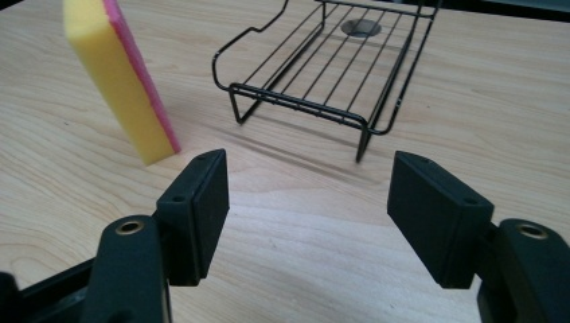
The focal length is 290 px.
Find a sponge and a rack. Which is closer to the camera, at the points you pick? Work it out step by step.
Sponge: at (114, 81), depth ≈ 17.9 cm
Rack: at (330, 69), depth ≈ 30.8 cm
Comparison: 17.9 < 30.8
Closer to the camera: sponge
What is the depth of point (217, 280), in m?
0.173
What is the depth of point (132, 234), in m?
0.064
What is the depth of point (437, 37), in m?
0.339
